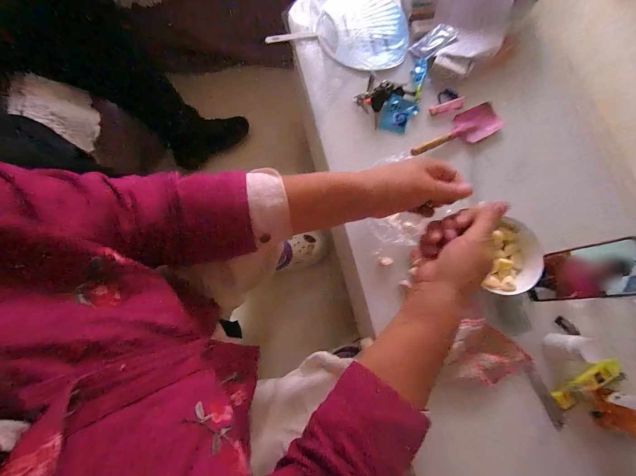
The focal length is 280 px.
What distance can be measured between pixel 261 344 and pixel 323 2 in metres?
0.861

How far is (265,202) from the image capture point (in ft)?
1.022

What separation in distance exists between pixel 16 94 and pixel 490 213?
84.5 cm

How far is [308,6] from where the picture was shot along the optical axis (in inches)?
25.29

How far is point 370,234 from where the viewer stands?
19.97 inches

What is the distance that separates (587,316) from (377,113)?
53.3 centimetres

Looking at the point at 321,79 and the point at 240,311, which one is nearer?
the point at 321,79

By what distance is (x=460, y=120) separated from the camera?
565mm

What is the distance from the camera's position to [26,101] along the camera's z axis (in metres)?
0.543

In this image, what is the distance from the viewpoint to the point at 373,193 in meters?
0.315

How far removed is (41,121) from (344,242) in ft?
2.400

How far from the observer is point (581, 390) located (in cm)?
45.0

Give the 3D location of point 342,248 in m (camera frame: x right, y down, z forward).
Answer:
(0.072, 0.030, 0.809)

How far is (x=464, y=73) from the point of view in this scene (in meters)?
0.573

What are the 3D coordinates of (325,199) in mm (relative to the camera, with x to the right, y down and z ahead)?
(8, -45, 322)

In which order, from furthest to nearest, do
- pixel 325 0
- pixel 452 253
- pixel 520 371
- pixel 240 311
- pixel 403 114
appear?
pixel 240 311
pixel 325 0
pixel 403 114
pixel 520 371
pixel 452 253

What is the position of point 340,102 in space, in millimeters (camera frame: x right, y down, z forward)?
(49, -288, 586)

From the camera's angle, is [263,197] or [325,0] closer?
[263,197]

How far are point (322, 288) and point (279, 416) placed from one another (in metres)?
0.452

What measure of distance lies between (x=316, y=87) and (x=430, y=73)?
241 mm

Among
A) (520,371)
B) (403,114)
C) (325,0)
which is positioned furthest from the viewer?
(325,0)

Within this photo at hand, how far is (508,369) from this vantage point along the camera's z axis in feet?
1.462

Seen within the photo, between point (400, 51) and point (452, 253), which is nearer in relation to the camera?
point (452, 253)
